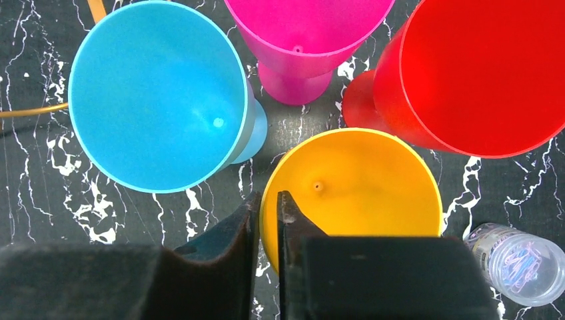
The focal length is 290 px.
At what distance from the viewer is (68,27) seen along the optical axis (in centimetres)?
29.0

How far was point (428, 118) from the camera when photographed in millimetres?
209

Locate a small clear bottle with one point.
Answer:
[513,263]

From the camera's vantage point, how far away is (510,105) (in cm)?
14.8

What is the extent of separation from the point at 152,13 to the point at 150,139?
7.3 cm

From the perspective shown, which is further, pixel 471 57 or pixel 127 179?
pixel 471 57

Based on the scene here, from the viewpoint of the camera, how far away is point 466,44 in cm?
16.7

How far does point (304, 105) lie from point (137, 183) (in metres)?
0.193

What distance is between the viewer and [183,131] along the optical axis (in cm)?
20.9

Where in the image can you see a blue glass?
(153, 93)

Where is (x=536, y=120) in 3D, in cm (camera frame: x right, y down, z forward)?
(11.9, -2.0, 13.4)

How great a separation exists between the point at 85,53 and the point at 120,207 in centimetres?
21.0

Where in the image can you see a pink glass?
[307,27]

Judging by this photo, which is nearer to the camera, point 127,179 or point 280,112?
point 127,179

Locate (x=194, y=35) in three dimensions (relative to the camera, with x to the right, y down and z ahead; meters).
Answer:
(-0.045, -0.065, 0.147)

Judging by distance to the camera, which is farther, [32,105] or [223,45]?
[32,105]

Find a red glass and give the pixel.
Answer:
[480, 74]

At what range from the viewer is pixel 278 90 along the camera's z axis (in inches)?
11.18

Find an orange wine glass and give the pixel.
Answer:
(360, 187)

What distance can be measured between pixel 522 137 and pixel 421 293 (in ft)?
0.477

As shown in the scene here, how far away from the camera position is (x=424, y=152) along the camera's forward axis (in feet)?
0.956

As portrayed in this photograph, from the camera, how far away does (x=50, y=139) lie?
0.968 ft
